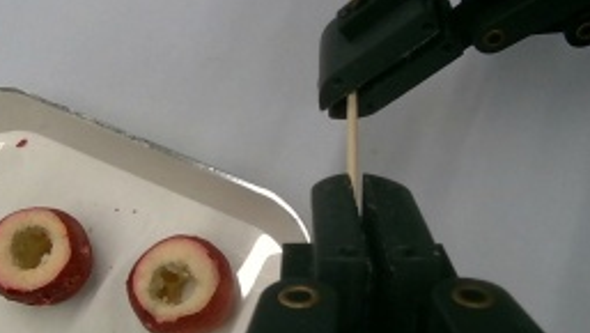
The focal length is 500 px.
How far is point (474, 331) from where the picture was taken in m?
0.061

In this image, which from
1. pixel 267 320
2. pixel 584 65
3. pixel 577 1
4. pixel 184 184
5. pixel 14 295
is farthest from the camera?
pixel 584 65

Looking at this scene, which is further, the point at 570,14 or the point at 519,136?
the point at 519,136

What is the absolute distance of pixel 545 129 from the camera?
0.183 m

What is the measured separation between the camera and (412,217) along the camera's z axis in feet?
0.282

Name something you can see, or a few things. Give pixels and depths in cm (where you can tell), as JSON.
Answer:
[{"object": "thin wooden skewer", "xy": [352, 143]}, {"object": "white tray", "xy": [104, 207], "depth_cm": 17.5}]

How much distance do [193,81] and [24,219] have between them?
8.1 cm

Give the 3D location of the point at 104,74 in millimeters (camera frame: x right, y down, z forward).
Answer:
(-76, -37, 203)

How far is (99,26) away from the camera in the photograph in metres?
0.214

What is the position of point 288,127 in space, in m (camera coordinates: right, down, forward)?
(-0.002, -0.015, 0.189)

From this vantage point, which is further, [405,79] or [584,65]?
[584,65]

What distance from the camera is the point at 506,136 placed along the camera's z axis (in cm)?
18.3

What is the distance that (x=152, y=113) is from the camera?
195 mm

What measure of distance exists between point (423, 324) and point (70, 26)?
0.199 meters

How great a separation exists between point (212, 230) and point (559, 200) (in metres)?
0.121

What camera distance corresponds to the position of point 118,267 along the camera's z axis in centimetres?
16.6

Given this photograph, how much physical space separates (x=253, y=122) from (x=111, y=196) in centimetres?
5.8

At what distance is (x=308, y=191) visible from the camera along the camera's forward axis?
0.178 m
